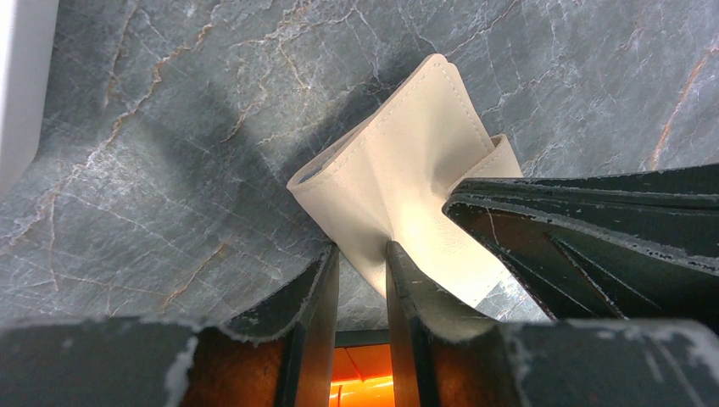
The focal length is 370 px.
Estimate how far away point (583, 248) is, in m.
0.107
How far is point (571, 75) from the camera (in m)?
0.175
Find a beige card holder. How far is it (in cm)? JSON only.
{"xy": [373, 186], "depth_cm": 13.1}
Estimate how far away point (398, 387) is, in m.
0.095
